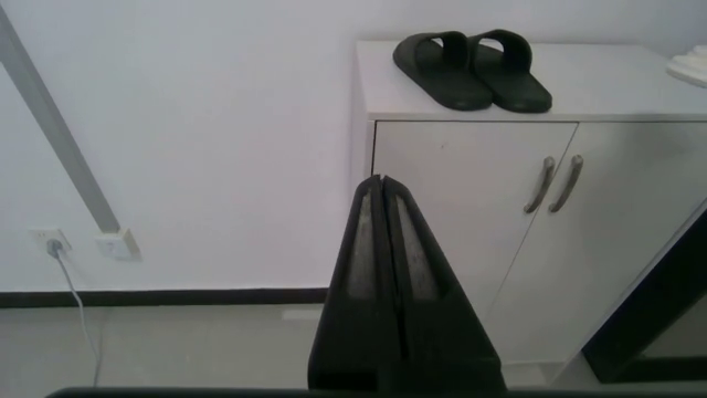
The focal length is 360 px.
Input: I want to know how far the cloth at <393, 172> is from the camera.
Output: I'd need a view that shows the cloth, and this one doesn't.
Input: Give a pixel on a white cabinet, and its distance along the optical axis in millimetres.
Output: <443, 155>, 401 millimetres
Input: How far does the surface at <229, 347> lie from the point of view of this shot?
Output: The depth is 881 millimetres.
